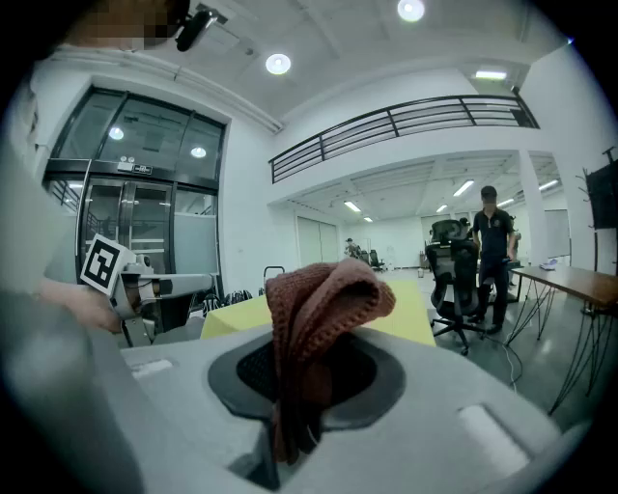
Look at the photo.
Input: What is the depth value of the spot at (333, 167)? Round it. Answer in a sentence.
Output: The spot at (333, 167) lies at roughly 2.6 metres from the camera.
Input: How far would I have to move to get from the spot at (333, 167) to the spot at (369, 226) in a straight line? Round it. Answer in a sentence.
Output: The 3D distance between the spot at (333, 167) and the spot at (369, 226) comes to 5.0 metres.
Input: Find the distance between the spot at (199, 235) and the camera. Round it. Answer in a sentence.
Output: The spot at (199, 235) sits 2.6 metres from the camera.
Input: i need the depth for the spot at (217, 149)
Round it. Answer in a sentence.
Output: The estimated depth of the spot at (217, 149) from the camera is 2.9 metres.
